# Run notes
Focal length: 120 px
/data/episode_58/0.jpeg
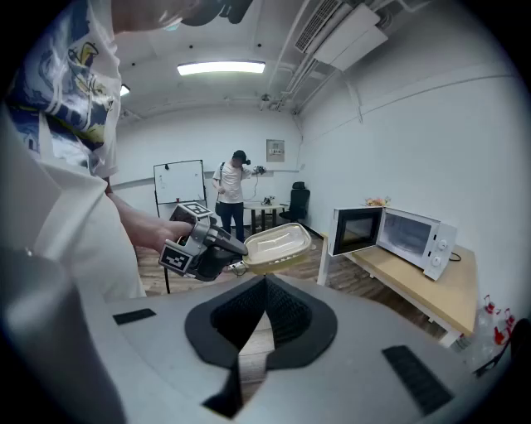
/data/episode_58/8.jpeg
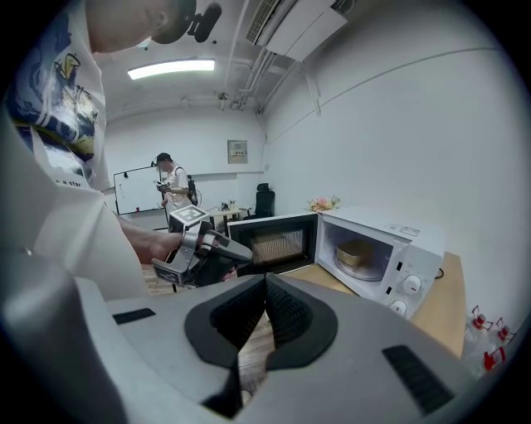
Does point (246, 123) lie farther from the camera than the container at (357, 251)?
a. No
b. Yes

b

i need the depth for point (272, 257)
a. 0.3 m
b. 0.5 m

b

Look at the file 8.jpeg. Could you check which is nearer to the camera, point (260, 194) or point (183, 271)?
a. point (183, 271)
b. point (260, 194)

a

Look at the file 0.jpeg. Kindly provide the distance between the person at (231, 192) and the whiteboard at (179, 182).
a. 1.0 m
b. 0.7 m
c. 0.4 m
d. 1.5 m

d

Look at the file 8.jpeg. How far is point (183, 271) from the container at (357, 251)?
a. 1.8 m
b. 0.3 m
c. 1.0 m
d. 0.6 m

d

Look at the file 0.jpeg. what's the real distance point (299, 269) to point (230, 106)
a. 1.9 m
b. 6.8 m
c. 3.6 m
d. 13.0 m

c

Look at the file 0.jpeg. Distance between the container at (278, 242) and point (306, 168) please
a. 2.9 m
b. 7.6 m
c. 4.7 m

a

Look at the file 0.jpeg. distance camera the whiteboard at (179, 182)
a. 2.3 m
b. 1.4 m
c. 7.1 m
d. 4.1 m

a

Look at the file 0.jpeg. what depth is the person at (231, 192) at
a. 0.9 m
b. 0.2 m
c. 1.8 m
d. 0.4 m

c

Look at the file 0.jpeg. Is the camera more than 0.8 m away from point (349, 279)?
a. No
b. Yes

b

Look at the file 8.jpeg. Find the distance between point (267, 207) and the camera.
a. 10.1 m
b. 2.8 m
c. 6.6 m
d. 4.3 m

b

